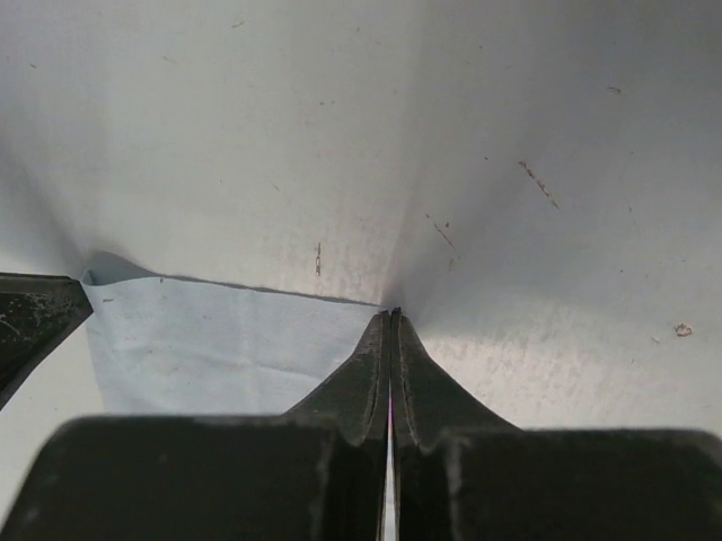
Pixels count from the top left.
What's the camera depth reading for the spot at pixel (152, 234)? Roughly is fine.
Around 164 millimetres.

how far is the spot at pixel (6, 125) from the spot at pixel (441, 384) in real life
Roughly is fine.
Around 161 millimetres.

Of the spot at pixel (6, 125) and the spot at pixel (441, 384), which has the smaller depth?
The spot at pixel (441, 384).

